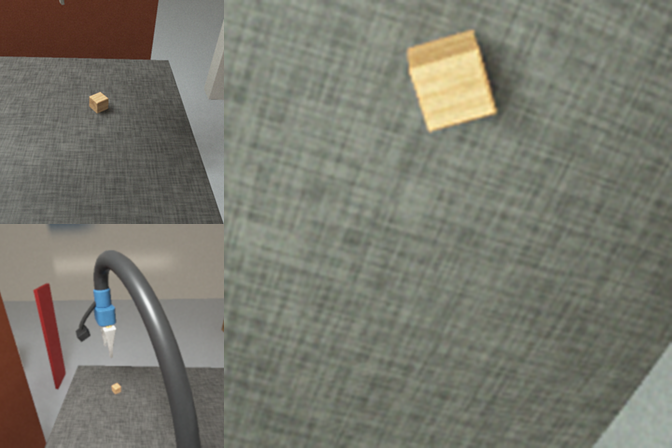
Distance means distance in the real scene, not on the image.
The distance of the point at (545,141) from the point at (272,226) is about 13.2cm.
The image puts the cube at (450,81) at a depth of 27.1cm.
The vector from the cube at (450,81) to the point at (227,66) has a length of 9.6cm.
